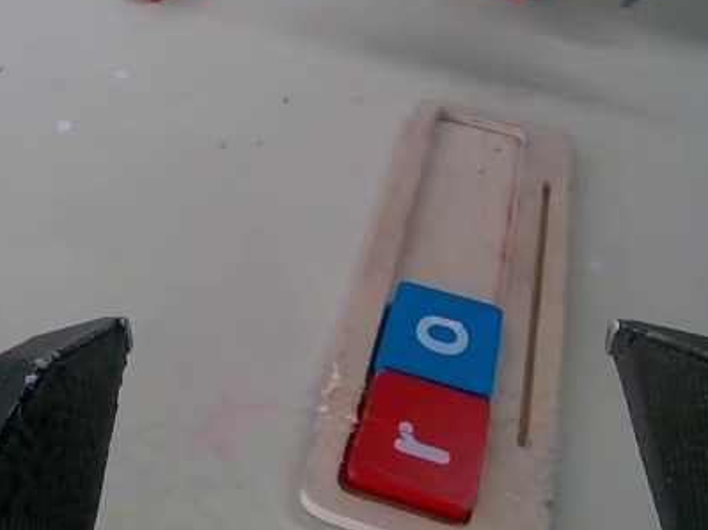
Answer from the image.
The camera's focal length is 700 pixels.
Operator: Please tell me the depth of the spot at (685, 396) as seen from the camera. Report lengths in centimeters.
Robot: 8.5 cm
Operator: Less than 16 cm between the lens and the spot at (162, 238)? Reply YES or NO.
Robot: NO
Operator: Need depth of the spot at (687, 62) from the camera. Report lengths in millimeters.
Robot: 317 mm
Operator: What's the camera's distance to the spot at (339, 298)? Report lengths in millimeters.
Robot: 199 mm
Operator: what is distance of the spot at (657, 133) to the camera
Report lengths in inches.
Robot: 10.9 in
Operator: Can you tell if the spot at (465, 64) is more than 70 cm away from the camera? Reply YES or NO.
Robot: NO
